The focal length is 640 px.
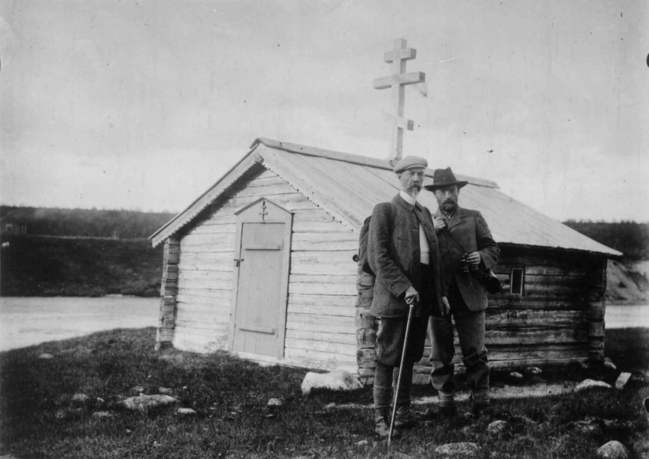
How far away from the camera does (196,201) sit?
11.3m

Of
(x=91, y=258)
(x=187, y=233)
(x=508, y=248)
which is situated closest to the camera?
(x=508, y=248)

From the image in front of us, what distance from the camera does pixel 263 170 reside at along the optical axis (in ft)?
34.9

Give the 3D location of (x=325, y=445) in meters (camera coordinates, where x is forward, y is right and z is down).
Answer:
(5.15, 0.01, 1.75)

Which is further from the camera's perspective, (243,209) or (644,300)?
(644,300)

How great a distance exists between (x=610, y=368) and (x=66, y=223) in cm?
2323

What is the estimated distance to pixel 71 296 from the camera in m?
21.8

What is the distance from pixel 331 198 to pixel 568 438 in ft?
14.9

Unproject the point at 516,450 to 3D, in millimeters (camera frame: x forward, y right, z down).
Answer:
(4906, 1476, 1703)

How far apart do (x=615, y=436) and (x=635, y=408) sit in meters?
1.42

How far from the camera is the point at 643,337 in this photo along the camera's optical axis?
15836 mm

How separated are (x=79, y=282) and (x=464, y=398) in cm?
1867

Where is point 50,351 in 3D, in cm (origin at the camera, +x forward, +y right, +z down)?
(1119, -481, 214)

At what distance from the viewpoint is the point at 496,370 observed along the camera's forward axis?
9766mm

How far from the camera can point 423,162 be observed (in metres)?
5.54

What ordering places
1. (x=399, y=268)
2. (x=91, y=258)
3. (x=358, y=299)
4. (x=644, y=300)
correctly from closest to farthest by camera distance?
(x=399, y=268) < (x=358, y=299) < (x=91, y=258) < (x=644, y=300)

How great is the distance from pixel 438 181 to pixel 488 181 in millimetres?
8409

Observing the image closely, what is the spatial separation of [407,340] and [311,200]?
421 centimetres

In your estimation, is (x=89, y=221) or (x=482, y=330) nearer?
(x=482, y=330)

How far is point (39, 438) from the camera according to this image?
5.48 metres

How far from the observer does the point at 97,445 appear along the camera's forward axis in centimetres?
522

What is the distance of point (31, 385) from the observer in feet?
26.1

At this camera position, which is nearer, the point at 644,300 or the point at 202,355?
the point at 202,355
